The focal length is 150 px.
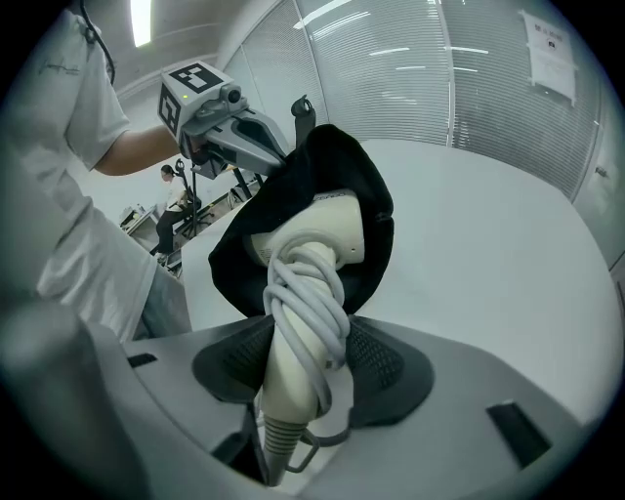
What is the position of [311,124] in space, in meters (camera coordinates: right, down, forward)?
(-0.035, -1.006, 1.008)

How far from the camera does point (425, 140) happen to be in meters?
0.795

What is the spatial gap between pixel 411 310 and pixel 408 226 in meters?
0.127

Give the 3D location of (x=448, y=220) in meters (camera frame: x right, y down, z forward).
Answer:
(0.211, -0.043, 0.185)

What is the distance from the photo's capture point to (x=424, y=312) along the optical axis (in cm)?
11.8

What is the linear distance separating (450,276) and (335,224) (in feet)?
0.484

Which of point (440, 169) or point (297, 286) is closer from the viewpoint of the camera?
point (297, 286)

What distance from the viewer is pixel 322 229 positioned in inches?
4.46

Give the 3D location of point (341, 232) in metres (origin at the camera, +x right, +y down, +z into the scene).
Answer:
(0.020, -0.011, 0.113)

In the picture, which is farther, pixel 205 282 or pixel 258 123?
pixel 205 282

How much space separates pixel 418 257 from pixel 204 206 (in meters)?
3.537

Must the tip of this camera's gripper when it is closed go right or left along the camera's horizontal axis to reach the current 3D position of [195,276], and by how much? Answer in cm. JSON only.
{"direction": "left", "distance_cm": 21.3}

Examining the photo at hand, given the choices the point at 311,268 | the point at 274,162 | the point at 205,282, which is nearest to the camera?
the point at 311,268

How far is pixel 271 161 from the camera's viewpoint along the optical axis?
0.431 ft

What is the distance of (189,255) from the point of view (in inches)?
10.91

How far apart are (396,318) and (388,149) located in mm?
619

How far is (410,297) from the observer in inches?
5.20

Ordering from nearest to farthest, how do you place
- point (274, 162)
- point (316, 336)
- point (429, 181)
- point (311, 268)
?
point (316, 336)
point (311, 268)
point (274, 162)
point (429, 181)

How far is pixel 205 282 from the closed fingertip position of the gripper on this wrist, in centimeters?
20.8

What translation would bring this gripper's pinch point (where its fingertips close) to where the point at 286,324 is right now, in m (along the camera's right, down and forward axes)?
(-0.009, -0.010, -0.031)

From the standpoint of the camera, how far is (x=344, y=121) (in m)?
1.121

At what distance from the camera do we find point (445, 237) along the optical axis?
166 millimetres

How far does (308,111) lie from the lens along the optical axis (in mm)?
978

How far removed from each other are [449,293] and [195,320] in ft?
1.050

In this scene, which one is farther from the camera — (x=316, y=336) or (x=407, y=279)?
(x=407, y=279)

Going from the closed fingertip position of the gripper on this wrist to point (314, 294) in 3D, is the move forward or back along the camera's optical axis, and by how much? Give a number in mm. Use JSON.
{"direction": "back", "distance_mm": 19}

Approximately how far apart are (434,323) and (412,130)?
1327 millimetres
